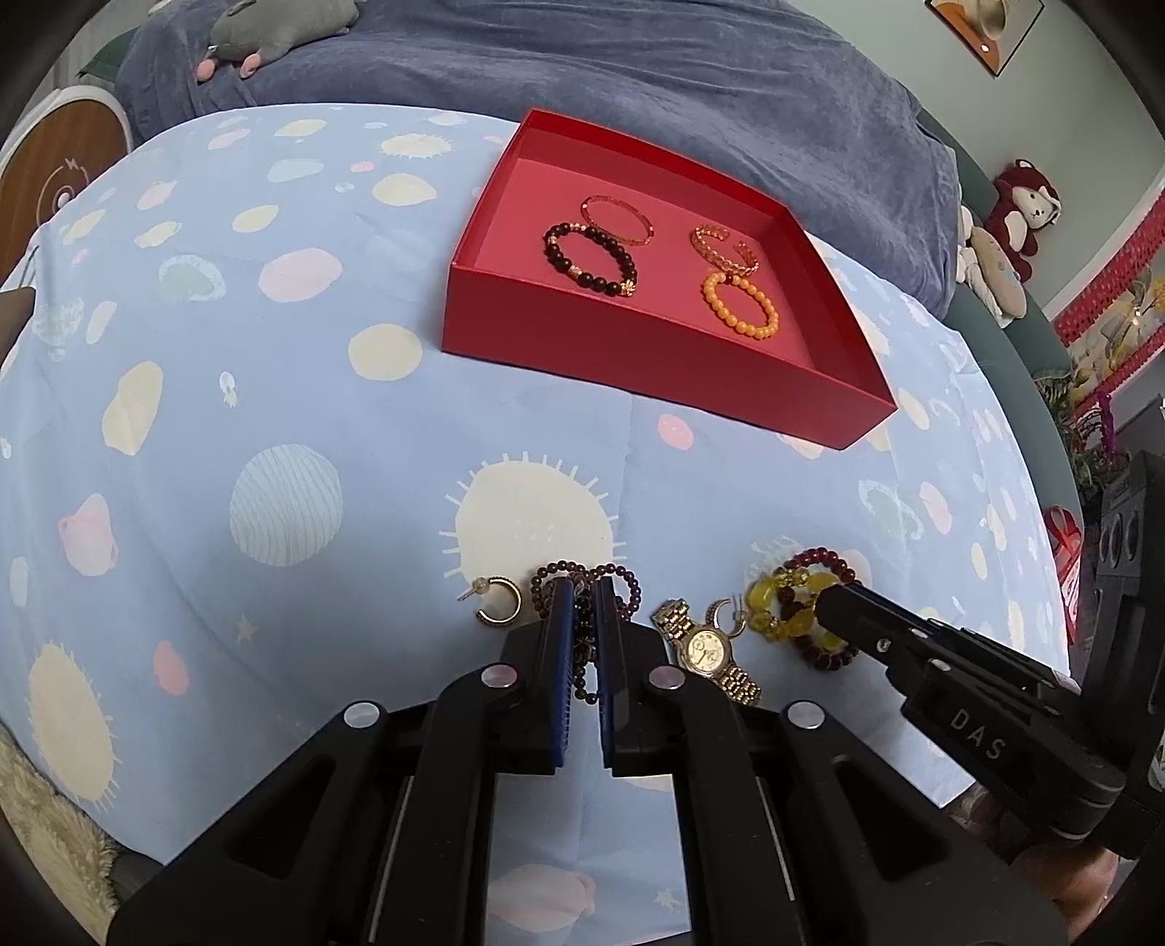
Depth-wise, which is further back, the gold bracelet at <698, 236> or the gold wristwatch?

the gold bracelet

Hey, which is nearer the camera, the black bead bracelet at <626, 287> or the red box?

the red box

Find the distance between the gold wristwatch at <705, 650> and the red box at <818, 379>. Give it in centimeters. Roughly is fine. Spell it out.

thirteen centimetres

